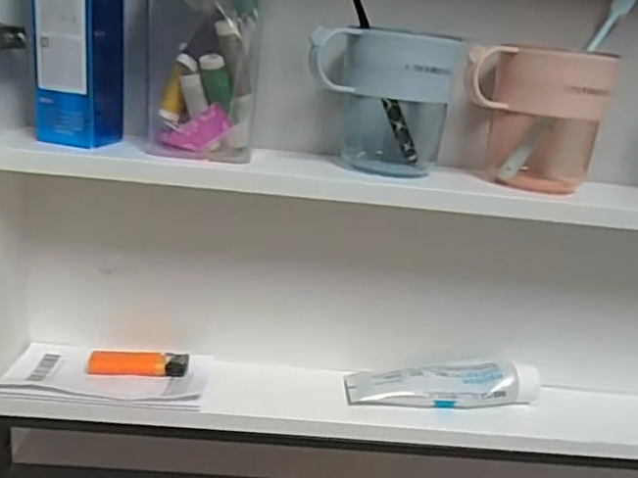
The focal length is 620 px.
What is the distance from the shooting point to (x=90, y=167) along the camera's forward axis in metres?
0.444

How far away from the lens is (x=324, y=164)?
19.47 inches

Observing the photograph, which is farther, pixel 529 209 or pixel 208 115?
pixel 529 209

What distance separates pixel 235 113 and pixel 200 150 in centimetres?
3.8

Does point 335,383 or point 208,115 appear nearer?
point 208,115

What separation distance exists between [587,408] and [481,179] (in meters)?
0.336

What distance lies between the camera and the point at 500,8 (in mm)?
551

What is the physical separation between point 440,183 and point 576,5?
0.619ft

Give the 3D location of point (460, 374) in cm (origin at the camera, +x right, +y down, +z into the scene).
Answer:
(12.2, 11.8, 53.4)

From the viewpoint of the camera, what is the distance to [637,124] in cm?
53.6

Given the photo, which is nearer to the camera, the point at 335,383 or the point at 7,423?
the point at 7,423

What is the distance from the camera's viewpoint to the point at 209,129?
440mm

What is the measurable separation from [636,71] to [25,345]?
575 mm

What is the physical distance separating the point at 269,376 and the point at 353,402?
7.8 cm

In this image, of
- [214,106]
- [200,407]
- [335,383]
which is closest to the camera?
[214,106]

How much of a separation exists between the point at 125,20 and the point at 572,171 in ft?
1.164

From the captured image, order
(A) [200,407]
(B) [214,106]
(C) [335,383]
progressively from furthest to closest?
1. (C) [335,383]
2. (A) [200,407]
3. (B) [214,106]

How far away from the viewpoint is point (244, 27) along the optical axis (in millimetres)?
435

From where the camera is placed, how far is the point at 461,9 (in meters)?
0.571

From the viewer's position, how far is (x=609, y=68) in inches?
17.67

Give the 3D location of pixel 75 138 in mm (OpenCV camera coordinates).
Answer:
(-172, -71, 436)

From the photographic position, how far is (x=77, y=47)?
416 millimetres

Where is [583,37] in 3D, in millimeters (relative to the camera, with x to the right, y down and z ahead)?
(216, -164, 504)
